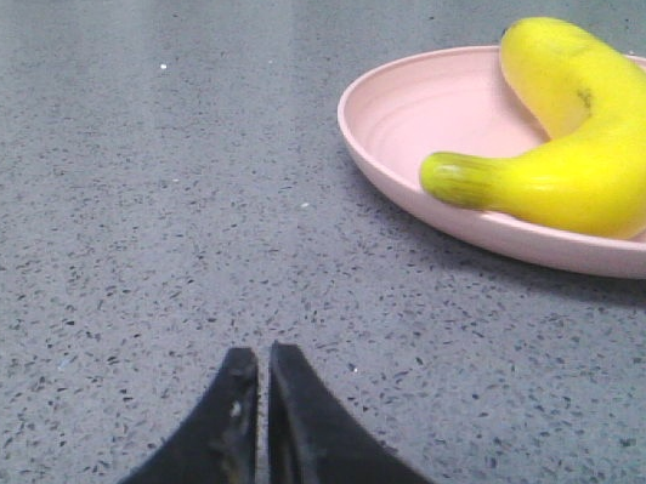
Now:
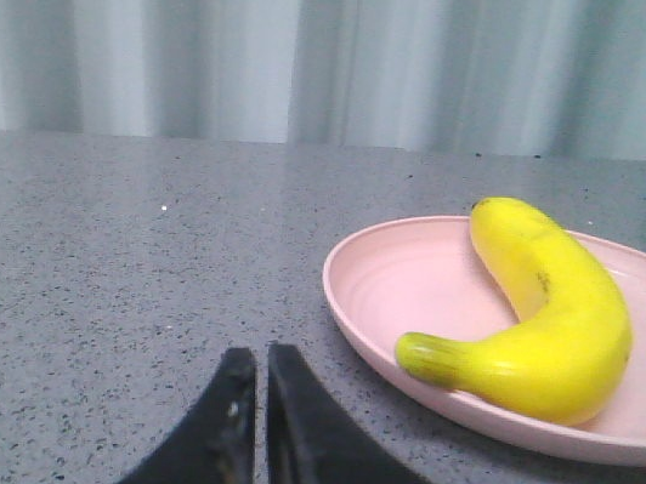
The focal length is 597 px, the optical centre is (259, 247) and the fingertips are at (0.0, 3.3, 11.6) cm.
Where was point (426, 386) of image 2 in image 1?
[455, 209]
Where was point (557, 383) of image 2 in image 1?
[604, 194]
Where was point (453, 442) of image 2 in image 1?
[484, 270]
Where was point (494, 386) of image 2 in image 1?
[532, 202]
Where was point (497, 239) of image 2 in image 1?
[531, 61]
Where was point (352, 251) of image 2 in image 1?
[370, 90]
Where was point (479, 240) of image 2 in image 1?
[510, 67]
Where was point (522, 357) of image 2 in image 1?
[564, 170]
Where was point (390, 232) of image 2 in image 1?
[411, 68]
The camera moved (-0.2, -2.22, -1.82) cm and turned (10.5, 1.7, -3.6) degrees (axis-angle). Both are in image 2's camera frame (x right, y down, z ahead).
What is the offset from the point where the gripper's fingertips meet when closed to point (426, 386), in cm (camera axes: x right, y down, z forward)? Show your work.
Same point in image 1: (455, 209)
Lens distortion: small
Without the rotation = (455, 209) rotated by (-10.5, -1.7, 3.6) degrees = (435, 330)
Parallax in y = 330 − 386 = -56 px
Pixels from centre = 330 − 247 = 83 px
Depth = (focal length × move down − pixels from centre × move ahead) ÷ parallax = (597 × (-2.22) − 83 × (-1.82)) ÷ (-56) = (-1325.34 − (-151.06)) ÷ (-56) = -1174.28 ÷ (-56) = 21.0 cm
Right of the camera = (x − centre x) × depth ÷ focal length = (426 − 259) × 21.0 ÷ 597 = 5.9 cm
Down from the camera = (y − centre y) × depth ÷ focal length = (386 − 247) × 21.0 ÷ 597 = 4.9 cm
Offset = (right, down, depth) − fingertips = (5.9, 4.9, 21.0) − (0.0, 3.3, 11.6) = (5.9, 1.6, 9.4) cm
Would the fingertips close on that exact spot? no
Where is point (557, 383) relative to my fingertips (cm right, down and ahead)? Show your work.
Same point in image 1: (604, 194)
Lens distortion: small
Without the rotation = (604, 194) rotated by (-10.5, -1.7, 3.6) degrees = (581, 325)
Parallax in y = 325 − 383 = -58 px
Pixels from centre = 325 − 247 = 78 px
Depth = (focal length × move down − pixels from centre × move ahead) ÷ parallax = (597 × (-2.22) − 78 × (-1.82)) ÷ (-58) = (-1325.34 − (-141.96)) ÷ (-58) = -1183.38 ÷ (-58) = 20.4 cm
Right of the camera = (x − centre x) × depth ÷ focal length = (557 − 259) × 20.4 ÷ 597 = 10.2 cm
Down from the camera = (y − centre y) × depth ÷ focal length = (383 − 247) × 20.4 ÷ 597 = 4.6 cm
Offset = (right, down, depth) − fingertips = (10.2, 4.6, 20.4) − (0.0, 3.3, 11.6) = (10.2, 1.3, 8.8) cm
Would the fingertips close on that exact spot? no
